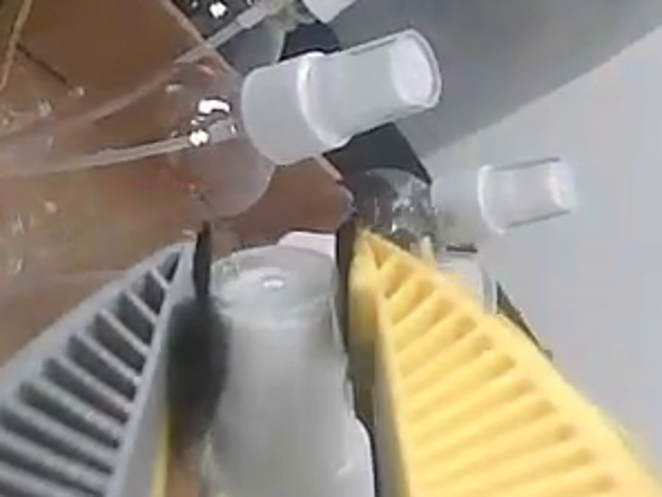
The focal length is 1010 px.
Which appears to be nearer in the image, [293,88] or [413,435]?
[413,435]

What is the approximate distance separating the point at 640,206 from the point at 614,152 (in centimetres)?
5.0

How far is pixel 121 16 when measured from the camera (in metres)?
0.302

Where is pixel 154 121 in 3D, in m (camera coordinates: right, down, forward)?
(-0.044, -0.032, 0.252)

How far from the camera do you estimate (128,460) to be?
96mm

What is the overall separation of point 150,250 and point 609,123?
597 millimetres

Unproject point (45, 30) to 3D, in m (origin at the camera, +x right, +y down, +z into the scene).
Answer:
(-0.087, -0.066, 0.306)

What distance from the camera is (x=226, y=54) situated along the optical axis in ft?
0.856

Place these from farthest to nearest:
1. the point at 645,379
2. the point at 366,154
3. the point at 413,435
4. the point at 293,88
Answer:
the point at 645,379 > the point at 366,154 > the point at 293,88 > the point at 413,435

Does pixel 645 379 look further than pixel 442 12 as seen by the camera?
Yes

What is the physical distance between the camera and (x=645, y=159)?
840 mm

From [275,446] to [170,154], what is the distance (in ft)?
0.425

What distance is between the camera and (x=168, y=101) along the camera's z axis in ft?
0.811

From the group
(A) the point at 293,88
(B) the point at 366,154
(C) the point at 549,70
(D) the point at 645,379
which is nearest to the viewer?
(A) the point at 293,88

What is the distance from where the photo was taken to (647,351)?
2.743 ft

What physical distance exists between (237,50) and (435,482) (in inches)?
7.26

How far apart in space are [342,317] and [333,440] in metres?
0.016

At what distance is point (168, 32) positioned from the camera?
1.005 ft

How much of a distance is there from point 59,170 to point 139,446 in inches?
9.03

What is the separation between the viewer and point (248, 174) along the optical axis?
23.7cm

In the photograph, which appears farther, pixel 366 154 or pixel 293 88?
pixel 366 154

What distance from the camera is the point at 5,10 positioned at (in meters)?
0.258

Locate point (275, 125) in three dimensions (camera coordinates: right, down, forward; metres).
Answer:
(-0.012, -0.027, 0.223)
